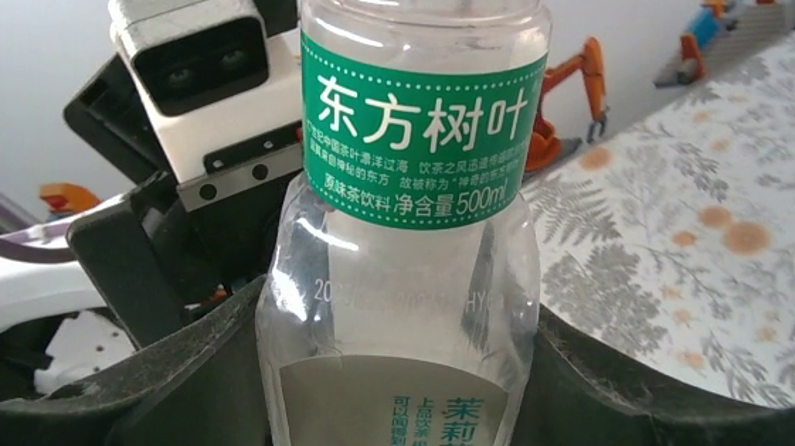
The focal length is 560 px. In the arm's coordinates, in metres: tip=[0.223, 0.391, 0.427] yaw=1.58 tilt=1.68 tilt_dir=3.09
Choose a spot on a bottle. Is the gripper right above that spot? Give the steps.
Bottle: pixel (398, 313)
Spot straight below the gripper: below the image
Error right in the image ≈ 0.020 m
Error up in the image ≈ -0.036 m, ignoring height (the point only appears above the landing spot because of the viewpoint)
Image right, in the arm's axes = (cos(yaw), sin(yaw)) = (cos(1.58), sin(1.58)) = (-0.009, 1.000)
Image up, in the arm's axes = (-sin(yaw), cos(yaw)) = (-1.000, -0.009)
Move = error right × image right + error up × image up = 0.020 × (-0.009, 1.000) + (-0.036) × (-1.000, -0.009) = (0.036, 0.020) m
New position = tip + move = (0.223, 0.391) + (0.036, 0.020) = (0.259, 0.411) m
Length of the move = √(0.036² + 0.020²) = 0.041 m
Lined up (within 0.02 m)? 0.041 ≥ 0.02, so no
